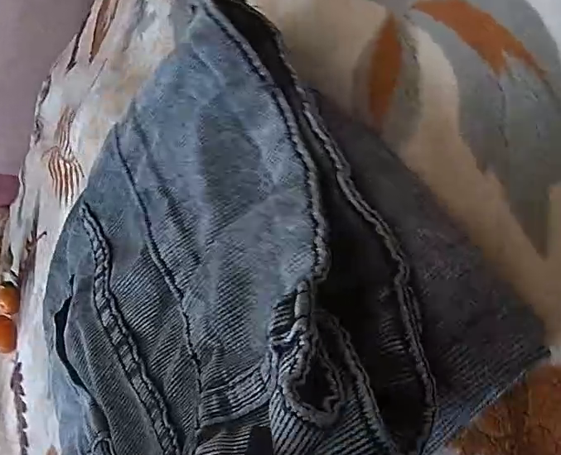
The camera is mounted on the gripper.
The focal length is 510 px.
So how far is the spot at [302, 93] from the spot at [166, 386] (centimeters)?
My estimate is 10.9 centimeters.
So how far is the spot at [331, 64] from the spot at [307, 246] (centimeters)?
My estimate is 8.2 centimeters.
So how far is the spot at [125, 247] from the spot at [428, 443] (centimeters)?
My estimate is 13.7 centimeters.
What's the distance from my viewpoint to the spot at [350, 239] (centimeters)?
It's 12.8 centimeters away.
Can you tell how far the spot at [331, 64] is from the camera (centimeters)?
About 18.0 centimeters.
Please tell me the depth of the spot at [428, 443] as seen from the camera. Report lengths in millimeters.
I'd say 110 millimeters.
